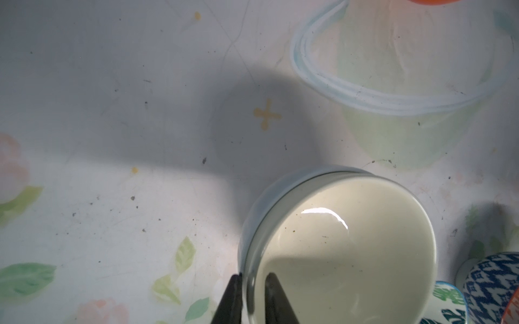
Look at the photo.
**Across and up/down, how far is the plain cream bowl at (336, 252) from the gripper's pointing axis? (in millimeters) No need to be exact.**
right: 65 mm, then down: 30 mm

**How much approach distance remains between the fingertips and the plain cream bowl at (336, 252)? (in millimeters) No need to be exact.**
39 mm

